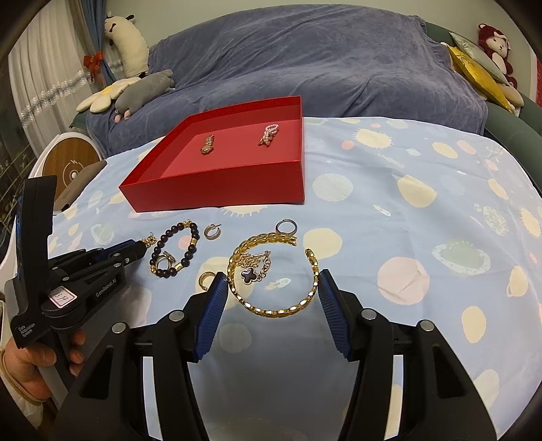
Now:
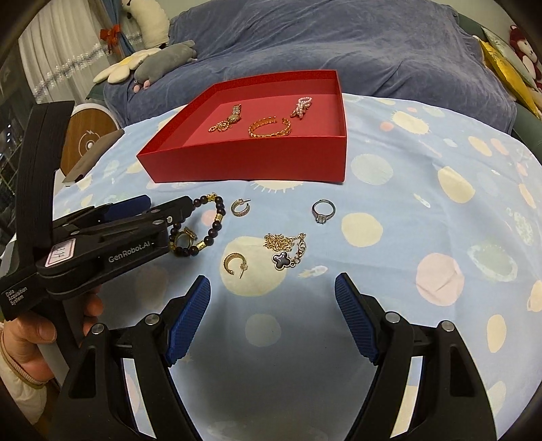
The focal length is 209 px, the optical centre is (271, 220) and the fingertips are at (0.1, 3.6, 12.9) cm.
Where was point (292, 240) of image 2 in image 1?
[258, 258]
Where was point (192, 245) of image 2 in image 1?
[171, 267]
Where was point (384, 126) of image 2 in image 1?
[345, 145]
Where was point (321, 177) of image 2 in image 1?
[284, 199]
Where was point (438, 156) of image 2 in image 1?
[398, 167]
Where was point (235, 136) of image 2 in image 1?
[208, 167]
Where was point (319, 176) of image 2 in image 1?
[282, 199]
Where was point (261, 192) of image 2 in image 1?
[229, 217]
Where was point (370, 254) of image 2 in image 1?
[331, 264]
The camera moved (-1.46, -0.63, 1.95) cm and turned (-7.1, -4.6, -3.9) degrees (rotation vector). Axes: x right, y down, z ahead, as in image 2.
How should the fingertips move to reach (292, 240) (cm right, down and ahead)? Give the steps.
Same point in image 1: (258, 258)
Lens distortion: small
With the camera's turn undone = (258, 258) rotated by (7.1, 4.6, 3.9) degrees = (273, 231)
Disparity in x = 273 - 292 = -19 px
Pixels from centre = 273 - 271 = 2 px
Depth = (focal length * move right - pixels from centre * move ahead) / disparity = (209 * (-1.46) - 2 * 1.95) / (-19) = (-305.14 - 3.9) / (-19) = -309.04 / (-19) = 16.3 cm
Right of the camera = (x - centre x) * depth / focal length = (292 - 271) * 16.3 / 209 = 1.6 cm
Down from the camera = (y - centre y) * depth / focal length = (240 - 220) * 16.3 / 209 = 1.6 cm
From the fingertips = (right, down, depth) - fingertips = (1.6, 1.6, 16.3) - (0.1, 3.6, 12.9) = (1.5, -2.0, 3.4) cm
Is that point where the fingertips would close? no
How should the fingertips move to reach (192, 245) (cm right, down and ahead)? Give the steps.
Same point in image 1: (171, 267)
Lens distortion: too large to triangulate
Estimated depth ~ 17.8 cm
Right of the camera ~ -7.1 cm
Down from the camera ~ 2.3 cm
From the fingertips = (right, down, depth) - fingertips = (-7.1, 2.3, 17.8) - (0.1, 3.6, 12.9) = (-7.2, -1.3, 4.9) cm
Is that point where the fingertips would close? no
